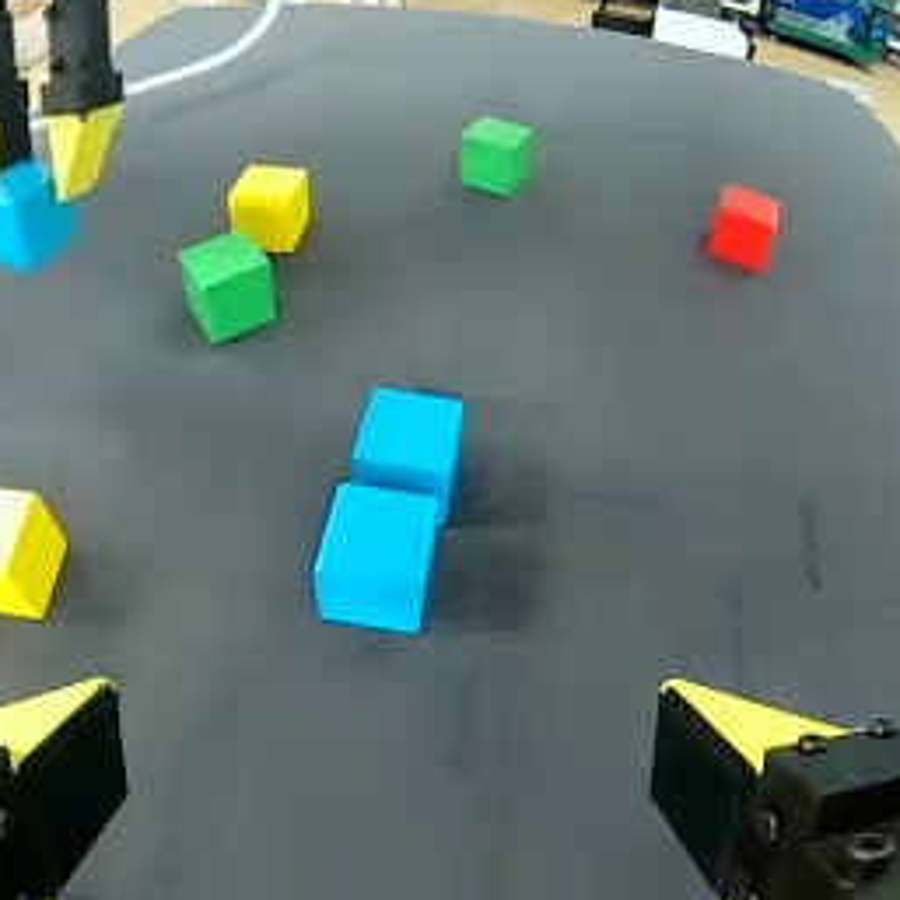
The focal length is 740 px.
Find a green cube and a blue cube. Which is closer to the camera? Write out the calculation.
Green cube: pixel (225, 267), depth: about 28.2 cm
Blue cube: pixel (379, 537), depth: about 20.1 cm
Depths: 20.1 < 28.2
Answer: blue cube
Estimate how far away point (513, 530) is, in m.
0.239
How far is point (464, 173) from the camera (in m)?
0.382
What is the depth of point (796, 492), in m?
0.251
